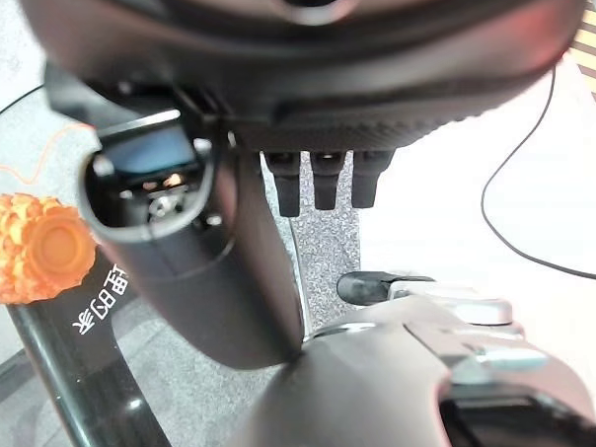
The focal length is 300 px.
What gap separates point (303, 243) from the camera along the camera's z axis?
649 millimetres

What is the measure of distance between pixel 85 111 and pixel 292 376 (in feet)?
0.267

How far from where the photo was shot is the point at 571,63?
0.548 m

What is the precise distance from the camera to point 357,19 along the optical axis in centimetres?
3.8

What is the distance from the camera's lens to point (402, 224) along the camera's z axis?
22.60 inches

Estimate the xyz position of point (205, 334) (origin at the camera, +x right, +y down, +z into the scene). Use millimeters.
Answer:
(-21, 25, 66)

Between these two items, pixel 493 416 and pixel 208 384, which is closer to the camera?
pixel 493 416

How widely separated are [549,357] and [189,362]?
0.659 m

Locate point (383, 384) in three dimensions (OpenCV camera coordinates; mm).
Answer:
(23, 43, 77)

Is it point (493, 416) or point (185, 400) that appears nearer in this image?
point (493, 416)

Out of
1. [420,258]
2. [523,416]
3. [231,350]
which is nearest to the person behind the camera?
[231,350]

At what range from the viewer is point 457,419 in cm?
8.3

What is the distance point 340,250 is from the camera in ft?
2.083

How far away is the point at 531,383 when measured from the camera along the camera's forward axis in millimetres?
111

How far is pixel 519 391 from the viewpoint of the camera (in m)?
0.111

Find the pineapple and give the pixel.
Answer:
(33, 248)

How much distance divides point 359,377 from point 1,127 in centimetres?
110.2

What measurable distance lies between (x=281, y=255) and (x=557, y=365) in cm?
9.6
